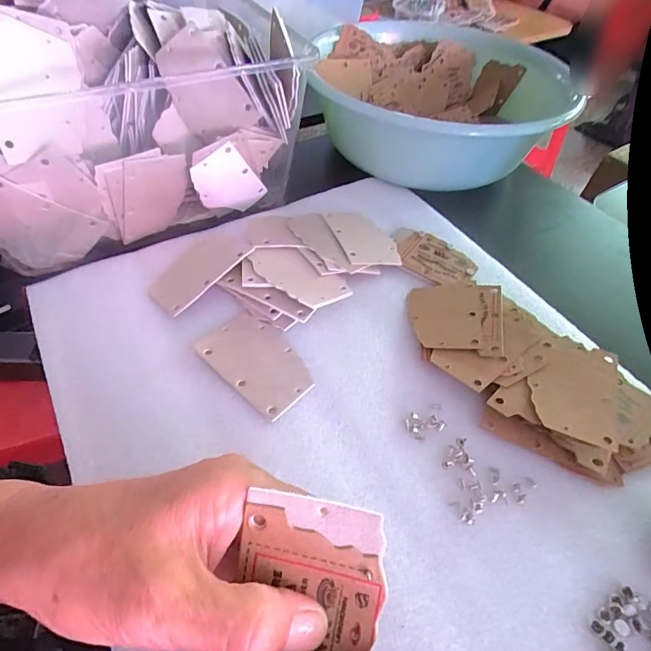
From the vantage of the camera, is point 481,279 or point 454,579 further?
point 481,279

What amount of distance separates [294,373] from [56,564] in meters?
0.181

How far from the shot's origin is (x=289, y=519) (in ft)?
0.508

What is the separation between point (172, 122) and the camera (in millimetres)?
357

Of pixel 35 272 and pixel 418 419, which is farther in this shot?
pixel 35 272

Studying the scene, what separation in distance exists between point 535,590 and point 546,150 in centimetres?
193.2

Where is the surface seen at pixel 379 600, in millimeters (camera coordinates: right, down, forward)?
(19, 99, 151)

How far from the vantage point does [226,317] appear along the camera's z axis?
1.087 ft

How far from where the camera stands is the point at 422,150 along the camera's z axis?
1.287 ft

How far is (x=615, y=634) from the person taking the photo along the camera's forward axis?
0.692ft

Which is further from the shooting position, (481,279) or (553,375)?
(481,279)

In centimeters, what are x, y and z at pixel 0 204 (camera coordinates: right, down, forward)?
(-23.6, -8.8, 30.4)

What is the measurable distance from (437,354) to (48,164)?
0.311m

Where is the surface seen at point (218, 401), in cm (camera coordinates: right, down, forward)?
(-7.3, 5.2, 28.6)

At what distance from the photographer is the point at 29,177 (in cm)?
30.1

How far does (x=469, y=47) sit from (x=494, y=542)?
57.7 centimetres

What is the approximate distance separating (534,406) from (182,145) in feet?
1.145

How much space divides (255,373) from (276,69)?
0.231m

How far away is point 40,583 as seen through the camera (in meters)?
0.135

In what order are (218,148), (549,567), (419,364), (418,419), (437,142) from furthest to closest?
(437,142) > (218,148) > (419,364) > (418,419) > (549,567)

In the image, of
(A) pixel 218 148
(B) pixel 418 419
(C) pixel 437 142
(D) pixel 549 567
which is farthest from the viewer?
(C) pixel 437 142

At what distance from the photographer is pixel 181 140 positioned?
0.367 metres

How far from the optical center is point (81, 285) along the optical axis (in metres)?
0.351
